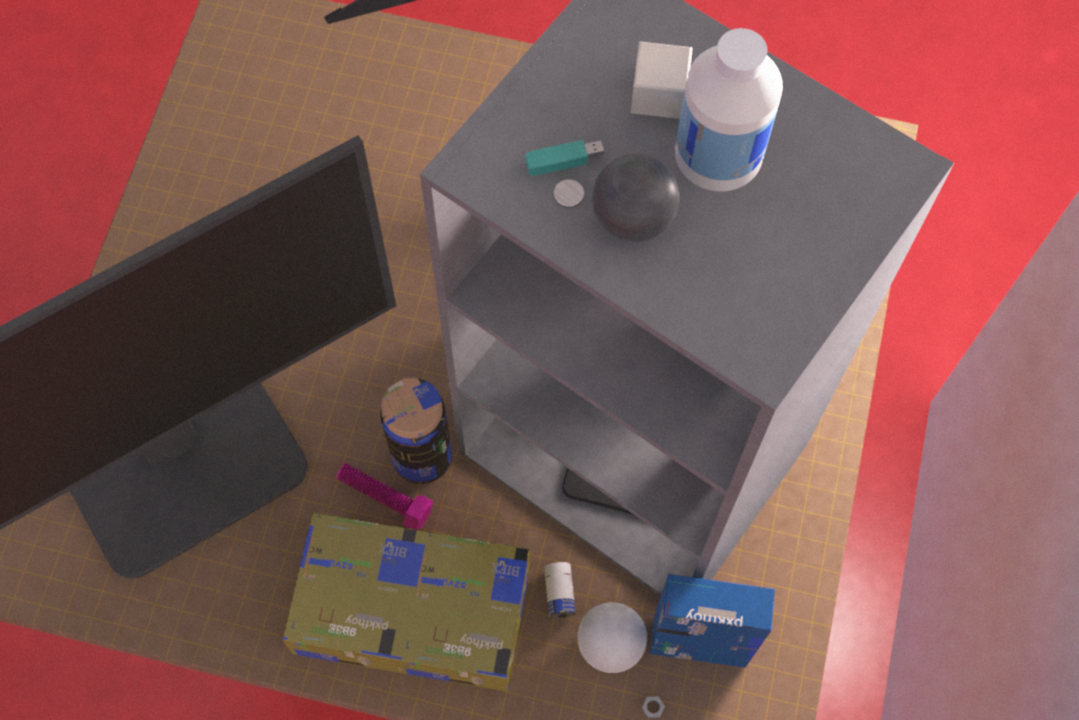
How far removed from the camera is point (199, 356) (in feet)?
4.432

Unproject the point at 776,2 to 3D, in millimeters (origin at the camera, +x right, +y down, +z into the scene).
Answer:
(429, -646, 2703)

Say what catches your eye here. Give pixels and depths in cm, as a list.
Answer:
- box [408,601]: 141.4 cm
- cube [660,79]: 99.1 cm

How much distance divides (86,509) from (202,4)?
619mm

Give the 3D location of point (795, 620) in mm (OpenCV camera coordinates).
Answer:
(253, 258, 1478)

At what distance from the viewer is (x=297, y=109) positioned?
66.81 inches

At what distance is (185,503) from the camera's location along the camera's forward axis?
1.510 metres

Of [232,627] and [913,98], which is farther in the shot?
[913,98]

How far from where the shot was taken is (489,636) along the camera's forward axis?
140.2cm

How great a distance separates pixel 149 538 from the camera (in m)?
1.496

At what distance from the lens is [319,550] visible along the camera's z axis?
1.432 meters

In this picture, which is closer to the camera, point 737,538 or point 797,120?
point 797,120

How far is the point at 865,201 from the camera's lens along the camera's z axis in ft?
3.273

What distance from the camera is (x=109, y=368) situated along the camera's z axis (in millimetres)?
1275

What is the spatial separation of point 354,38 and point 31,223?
1030 millimetres

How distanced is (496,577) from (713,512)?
23.5 centimetres

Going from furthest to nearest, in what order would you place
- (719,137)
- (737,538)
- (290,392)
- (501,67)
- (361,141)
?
(501,67) > (290,392) > (737,538) > (361,141) > (719,137)

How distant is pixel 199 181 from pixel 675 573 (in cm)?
68.0
